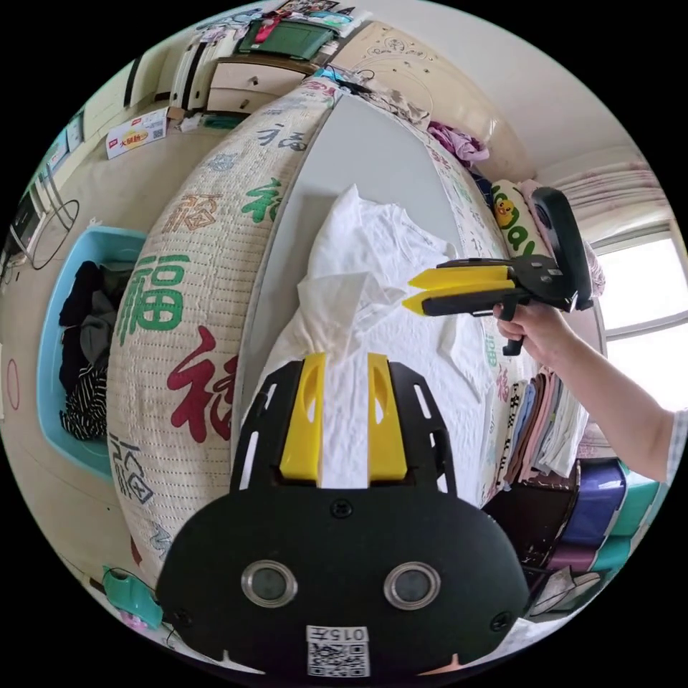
Judging by eye, the spot at pixel [279, 199] is 21.3 centimetres from the camera.
Ranking the spot at pixel [248, 249] and the spot at pixel [446, 388] by depth, the farther comes out as the spot at pixel [446, 388].
Measured point to point, the spot at pixel [202, 229] and the spot at pixel [199, 377] are 16.3 centimetres apart.
distance from the spot at pixel [279, 199] to the spot at pixel [446, 388] is roughly 36.6 centimetres
Measured from the camera, the farther of the spot at pixel [484, 411] and the spot at pixel [173, 426] is the spot at pixel [484, 411].
